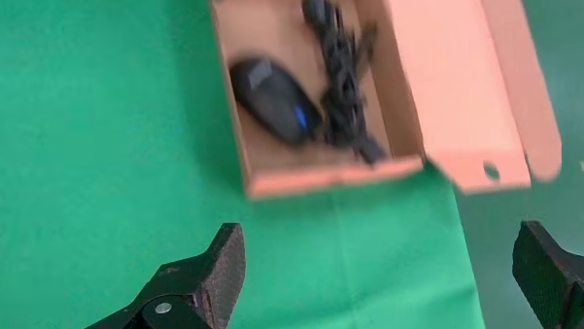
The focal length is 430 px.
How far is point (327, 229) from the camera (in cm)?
43.9
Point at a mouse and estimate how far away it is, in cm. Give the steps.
Pixel: (270, 93)
Opposite edges: (235, 62), (314, 134)
Size in pixels = √((314 − 235)² + (134 − 62)²) = 107 px
Real size ≈ 10.3 cm
Depth = focal length × real size / size in pixels = 430 × 10.3 / 107 = 41.4 cm
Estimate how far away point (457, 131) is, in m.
0.487
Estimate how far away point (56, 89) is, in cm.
36.2
